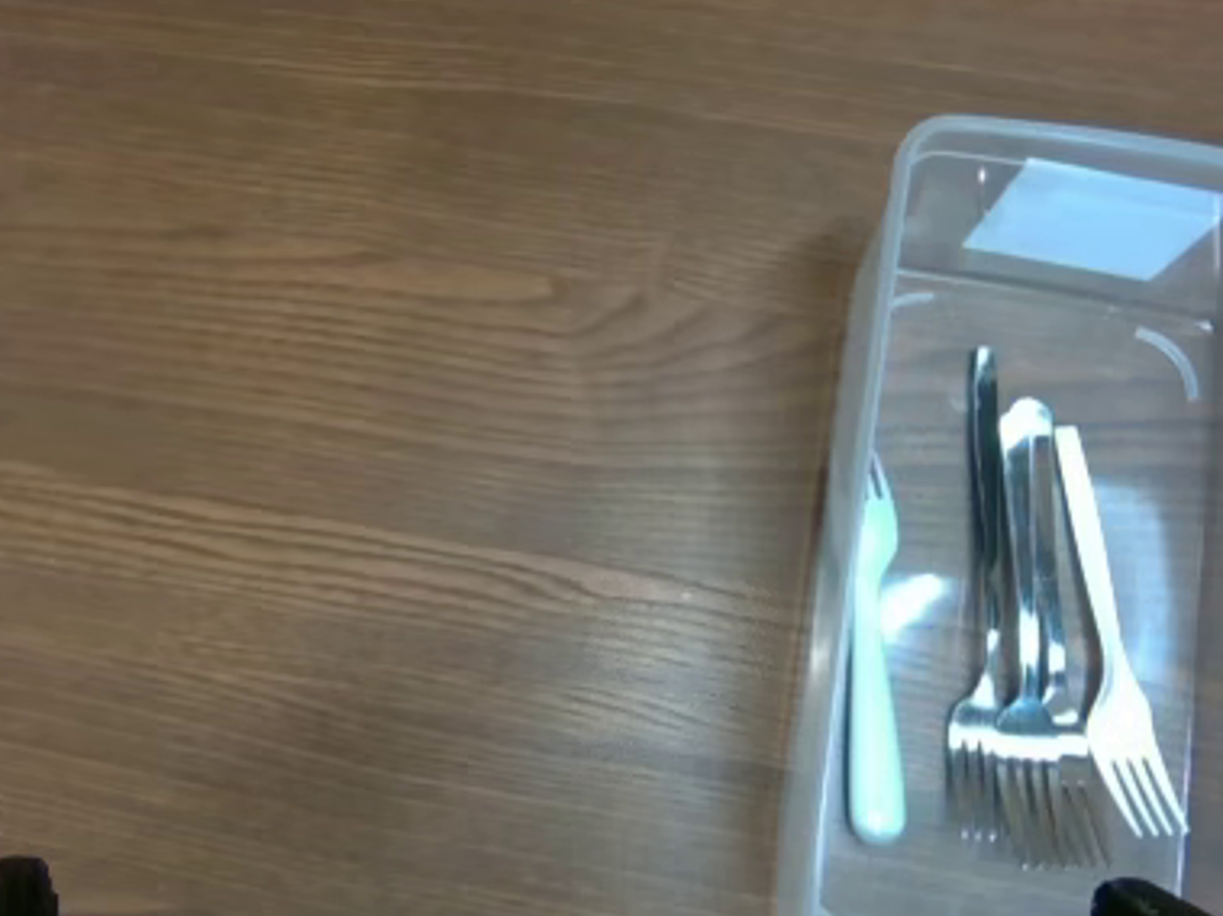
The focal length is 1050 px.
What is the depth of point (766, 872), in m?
0.416
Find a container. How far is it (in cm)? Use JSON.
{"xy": [1185, 282], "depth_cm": 43.3}
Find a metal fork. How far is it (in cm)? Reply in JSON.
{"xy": [1040, 743], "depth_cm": 41.5}
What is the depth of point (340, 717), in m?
0.425
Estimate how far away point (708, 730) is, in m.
0.425
